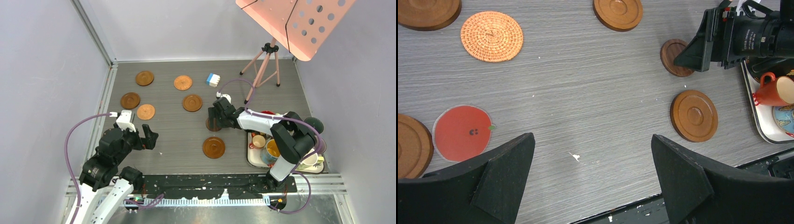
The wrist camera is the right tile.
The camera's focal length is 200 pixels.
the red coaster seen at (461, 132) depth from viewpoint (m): 0.306
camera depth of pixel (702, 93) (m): 0.427
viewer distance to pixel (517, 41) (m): 0.354
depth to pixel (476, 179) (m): 0.078
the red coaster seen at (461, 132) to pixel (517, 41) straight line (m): 0.179
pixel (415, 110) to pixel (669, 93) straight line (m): 0.442
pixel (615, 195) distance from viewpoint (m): 0.347
